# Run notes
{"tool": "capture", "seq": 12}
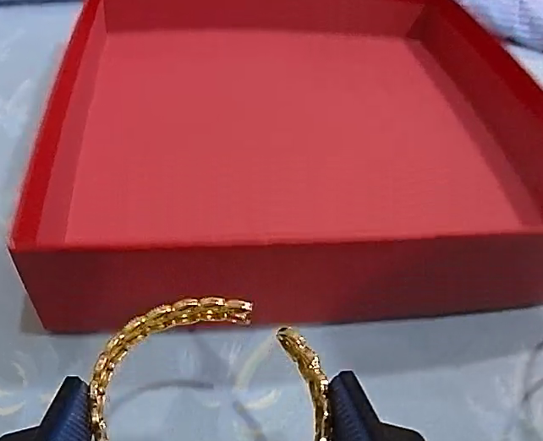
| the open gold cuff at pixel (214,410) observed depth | 164 millimetres |
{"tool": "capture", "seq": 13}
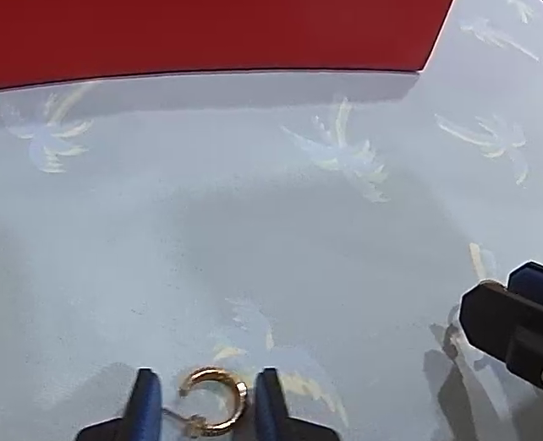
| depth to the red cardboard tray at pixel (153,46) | 188 millimetres |
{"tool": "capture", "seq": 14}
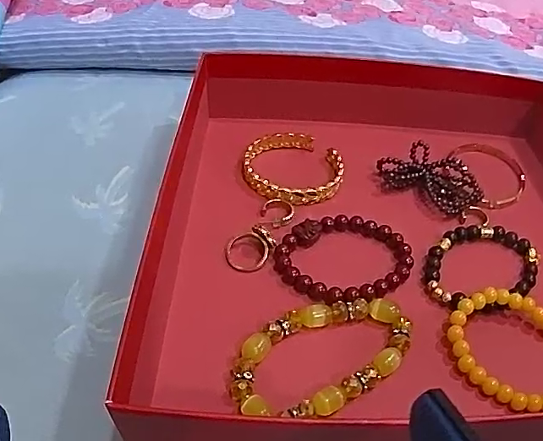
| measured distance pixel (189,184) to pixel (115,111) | 125 millimetres |
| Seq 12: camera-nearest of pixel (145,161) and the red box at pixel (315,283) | the red box at pixel (315,283) |
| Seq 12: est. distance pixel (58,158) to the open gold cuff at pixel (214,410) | 117 millimetres |
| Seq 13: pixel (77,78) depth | 191 millimetres |
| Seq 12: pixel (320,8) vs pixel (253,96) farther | pixel (320,8) |
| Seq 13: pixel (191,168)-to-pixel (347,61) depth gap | 49 millimetres |
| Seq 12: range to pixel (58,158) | 198 millimetres |
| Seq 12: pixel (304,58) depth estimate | 325 millimetres |
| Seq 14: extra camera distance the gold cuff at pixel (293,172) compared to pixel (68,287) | 68 millimetres |
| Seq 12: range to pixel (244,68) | 309 millimetres |
